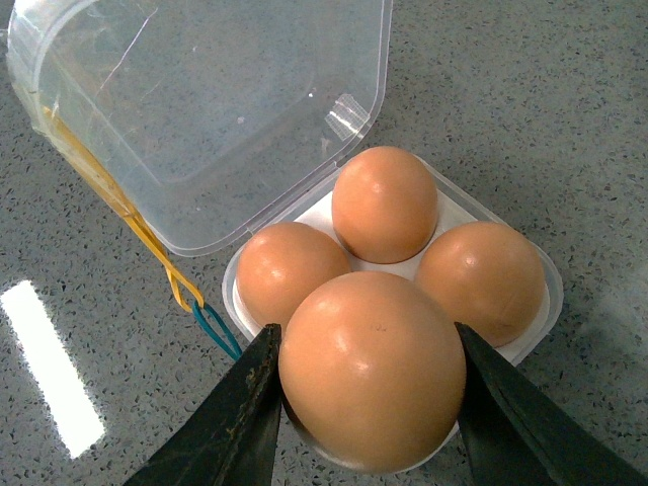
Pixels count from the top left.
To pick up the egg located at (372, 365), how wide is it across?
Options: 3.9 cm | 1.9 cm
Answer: 3.9 cm
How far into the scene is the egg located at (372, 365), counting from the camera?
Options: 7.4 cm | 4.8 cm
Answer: 7.4 cm
